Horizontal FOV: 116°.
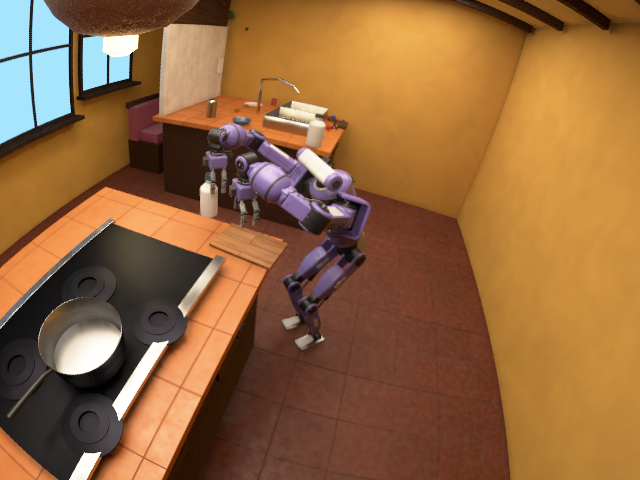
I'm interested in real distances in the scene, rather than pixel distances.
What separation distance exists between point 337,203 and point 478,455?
1941 mm

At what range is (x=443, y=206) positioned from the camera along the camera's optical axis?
4368 mm

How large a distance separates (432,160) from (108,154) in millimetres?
4363

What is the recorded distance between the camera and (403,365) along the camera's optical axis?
2.202 metres

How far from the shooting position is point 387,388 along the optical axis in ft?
6.620

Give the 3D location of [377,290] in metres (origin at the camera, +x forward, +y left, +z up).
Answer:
(2.838, -0.528, -0.463)

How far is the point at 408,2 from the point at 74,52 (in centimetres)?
385.6

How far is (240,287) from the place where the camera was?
1.333m

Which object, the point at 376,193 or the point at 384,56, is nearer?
the point at 384,56

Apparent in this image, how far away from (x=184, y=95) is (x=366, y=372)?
3.405 meters

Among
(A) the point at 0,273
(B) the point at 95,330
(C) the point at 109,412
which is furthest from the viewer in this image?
(A) the point at 0,273

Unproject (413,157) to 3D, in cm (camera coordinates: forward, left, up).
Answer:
(407.9, -127.6, 112.6)

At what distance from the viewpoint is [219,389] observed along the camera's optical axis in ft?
4.673

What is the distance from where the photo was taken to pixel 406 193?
4.390 metres

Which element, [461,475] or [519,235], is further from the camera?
[519,235]

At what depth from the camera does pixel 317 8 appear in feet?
10.572

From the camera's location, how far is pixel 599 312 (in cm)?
132.0

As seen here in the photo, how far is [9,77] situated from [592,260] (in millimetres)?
4761

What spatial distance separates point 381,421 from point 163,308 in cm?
154.2

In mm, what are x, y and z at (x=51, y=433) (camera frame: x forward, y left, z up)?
(572, 807, -582)

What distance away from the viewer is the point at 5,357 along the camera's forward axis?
0.661 m

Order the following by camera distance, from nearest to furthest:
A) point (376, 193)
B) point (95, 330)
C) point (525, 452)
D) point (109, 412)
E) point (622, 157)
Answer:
point (109, 412) → point (95, 330) → point (622, 157) → point (525, 452) → point (376, 193)

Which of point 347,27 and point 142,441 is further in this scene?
point 347,27
